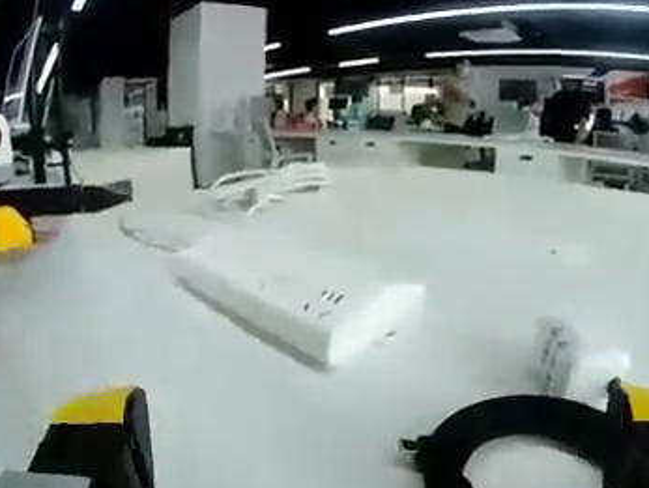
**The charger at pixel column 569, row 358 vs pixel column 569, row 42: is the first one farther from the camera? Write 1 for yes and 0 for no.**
0

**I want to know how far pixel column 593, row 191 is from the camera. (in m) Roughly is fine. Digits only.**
0.68

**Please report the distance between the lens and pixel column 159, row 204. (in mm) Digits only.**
679

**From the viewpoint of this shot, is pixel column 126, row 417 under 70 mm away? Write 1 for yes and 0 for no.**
0

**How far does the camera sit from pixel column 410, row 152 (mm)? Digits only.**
2863

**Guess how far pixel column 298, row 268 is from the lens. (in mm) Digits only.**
279

